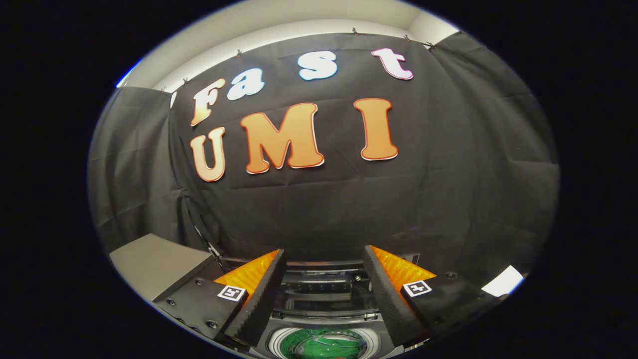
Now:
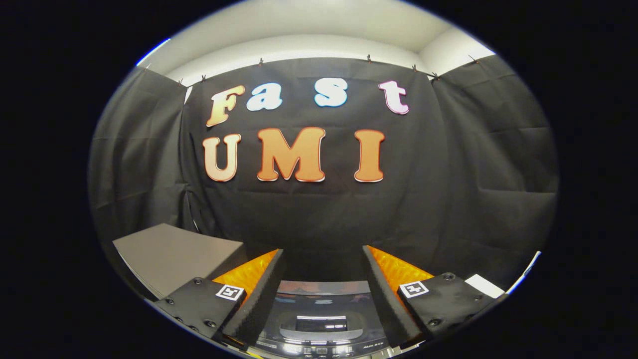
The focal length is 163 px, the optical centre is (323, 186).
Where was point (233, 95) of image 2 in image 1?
[214, 90]
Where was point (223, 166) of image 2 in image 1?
[212, 165]
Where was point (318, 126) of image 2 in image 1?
[307, 101]
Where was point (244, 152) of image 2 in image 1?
[231, 145]
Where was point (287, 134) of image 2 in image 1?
[273, 116]
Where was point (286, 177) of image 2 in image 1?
[278, 166]
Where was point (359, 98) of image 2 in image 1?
[351, 66]
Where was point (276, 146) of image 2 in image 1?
[262, 131]
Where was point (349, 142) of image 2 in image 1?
[348, 115]
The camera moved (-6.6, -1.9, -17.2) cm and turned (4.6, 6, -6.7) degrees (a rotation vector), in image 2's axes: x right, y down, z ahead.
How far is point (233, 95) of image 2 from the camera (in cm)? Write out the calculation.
Same point in image 1: (214, 90)
Lens distortion: too large to triangulate
Depth ≈ 87.8 cm
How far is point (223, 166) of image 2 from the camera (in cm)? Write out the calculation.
Same point in image 1: (212, 165)
Lens distortion: too large to triangulate
Depth ≈ 90.7 cm
